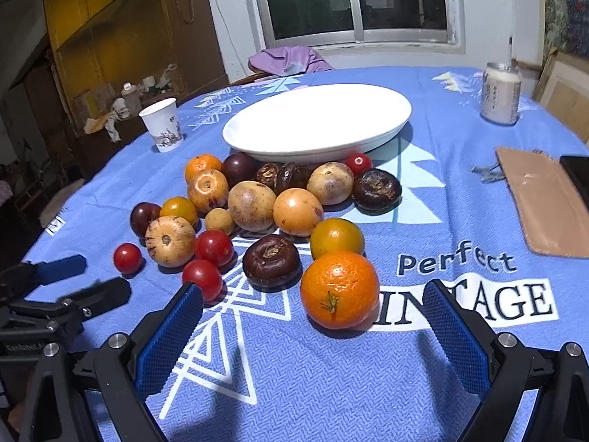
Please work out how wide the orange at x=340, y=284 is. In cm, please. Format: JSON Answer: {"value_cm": 4.4}
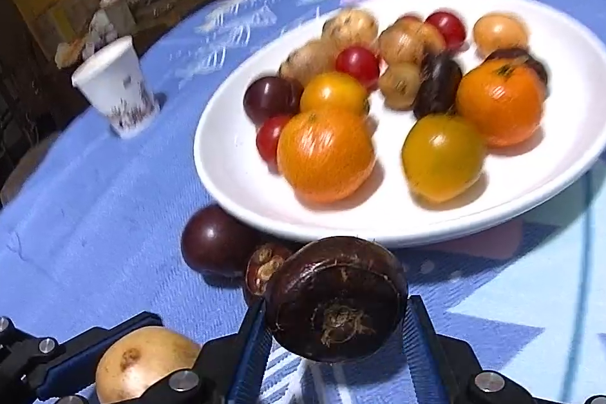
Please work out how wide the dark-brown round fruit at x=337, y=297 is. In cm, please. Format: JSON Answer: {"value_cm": 4.2}
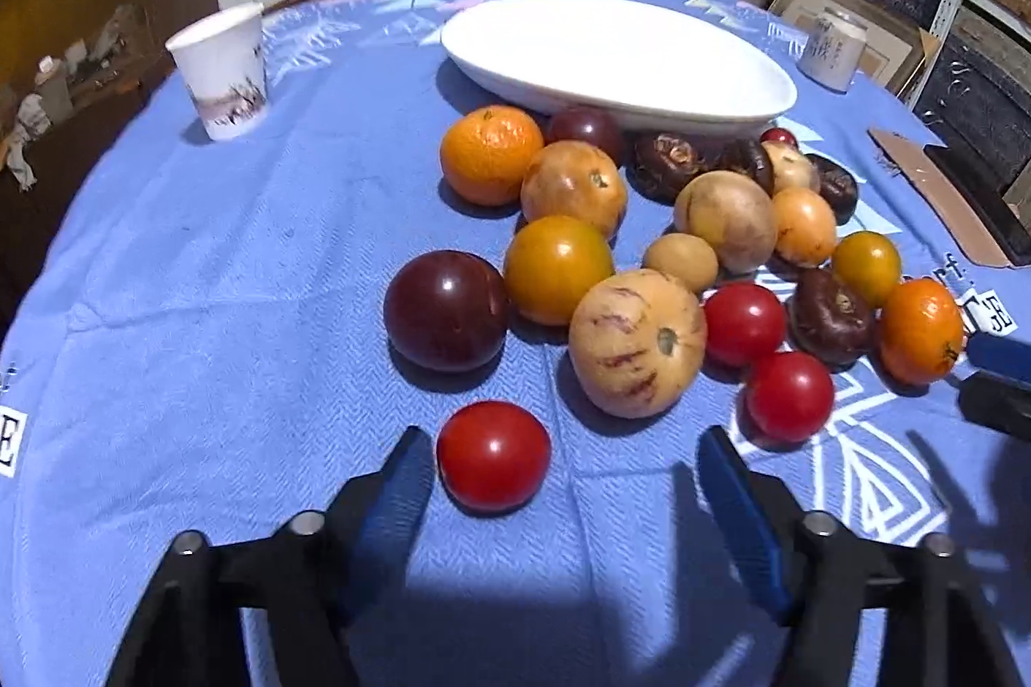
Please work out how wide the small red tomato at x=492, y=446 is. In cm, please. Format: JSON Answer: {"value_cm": 3.0}
